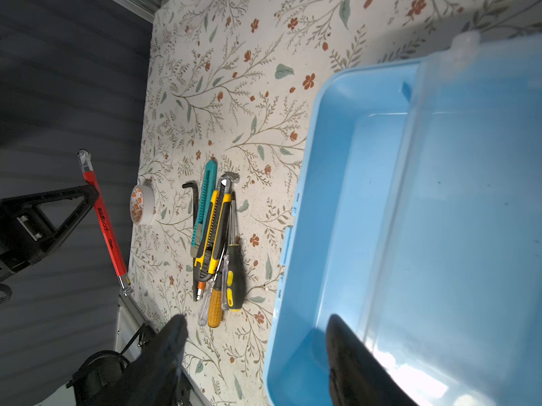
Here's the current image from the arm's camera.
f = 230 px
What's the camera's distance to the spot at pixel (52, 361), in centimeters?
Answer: Roughly 57.1 centimeters.
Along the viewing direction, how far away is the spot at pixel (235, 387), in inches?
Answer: 13.3 inches.
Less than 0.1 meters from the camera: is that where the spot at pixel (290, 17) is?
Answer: Nope.
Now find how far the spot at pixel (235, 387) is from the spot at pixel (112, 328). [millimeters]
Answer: My estimate is 559 millimeters.
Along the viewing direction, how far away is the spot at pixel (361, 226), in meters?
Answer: About 0.225 meters.
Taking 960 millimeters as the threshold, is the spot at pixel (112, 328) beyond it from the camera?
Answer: Nope.
